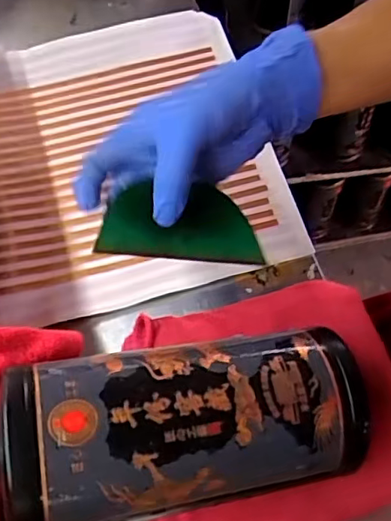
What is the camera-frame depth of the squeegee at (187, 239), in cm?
33.4
